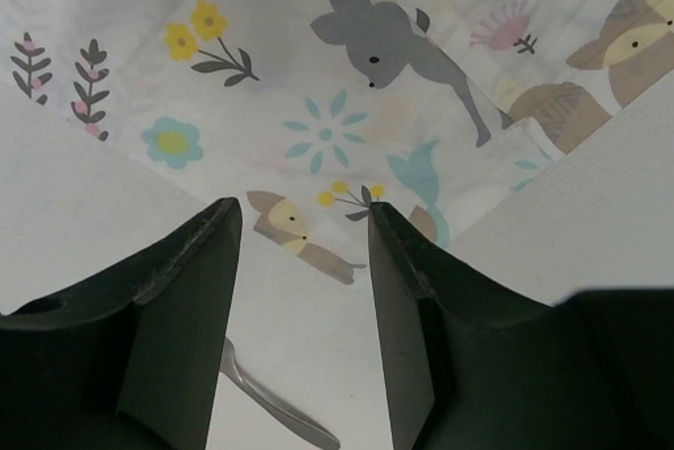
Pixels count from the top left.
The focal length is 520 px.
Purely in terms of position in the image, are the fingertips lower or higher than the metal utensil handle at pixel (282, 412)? higher
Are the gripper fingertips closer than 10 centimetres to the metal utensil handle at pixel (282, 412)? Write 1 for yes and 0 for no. 0
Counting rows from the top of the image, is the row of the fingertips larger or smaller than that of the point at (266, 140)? larger
